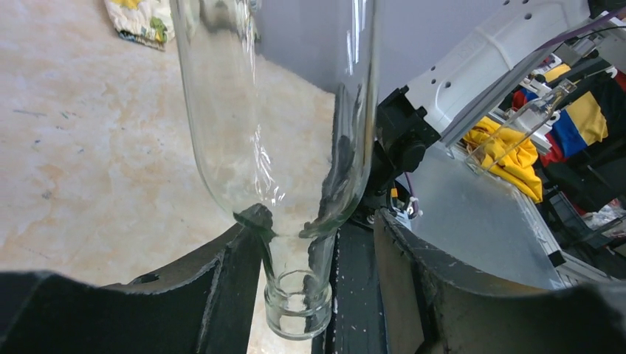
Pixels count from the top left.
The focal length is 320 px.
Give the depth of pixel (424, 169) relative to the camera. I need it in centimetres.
66.0 cm
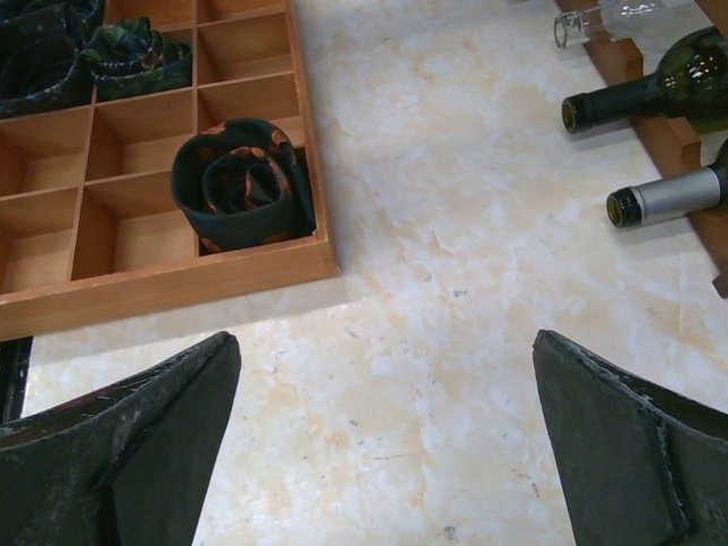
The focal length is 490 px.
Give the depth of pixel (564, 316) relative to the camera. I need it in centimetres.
33.2 cm
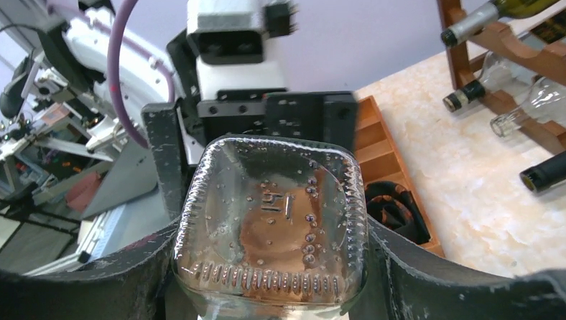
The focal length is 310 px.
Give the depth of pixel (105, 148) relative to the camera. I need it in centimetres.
140.2 cm
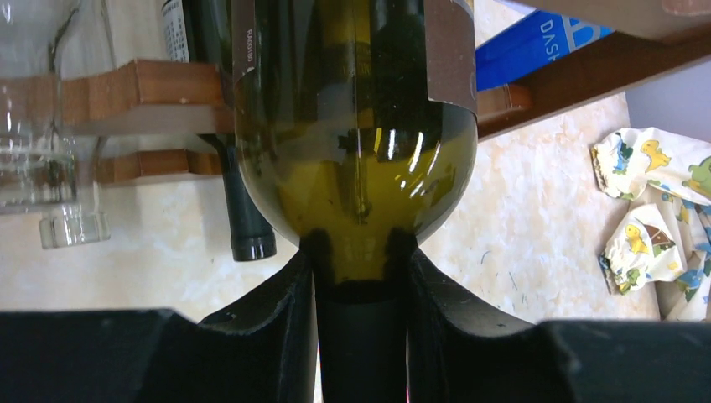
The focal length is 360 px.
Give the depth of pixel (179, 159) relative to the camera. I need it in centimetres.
22.1 cm
